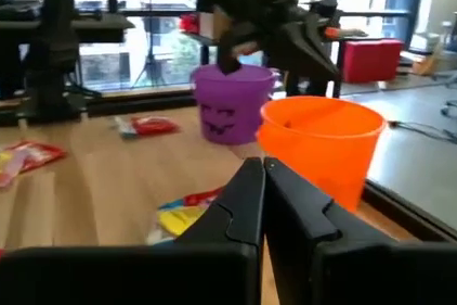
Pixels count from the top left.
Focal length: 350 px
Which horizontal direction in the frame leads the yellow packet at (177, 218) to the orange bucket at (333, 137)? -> Right.
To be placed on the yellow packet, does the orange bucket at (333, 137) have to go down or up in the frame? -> Down.
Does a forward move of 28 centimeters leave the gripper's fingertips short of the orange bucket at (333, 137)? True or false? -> False.
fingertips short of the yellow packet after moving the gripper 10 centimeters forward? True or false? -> True.
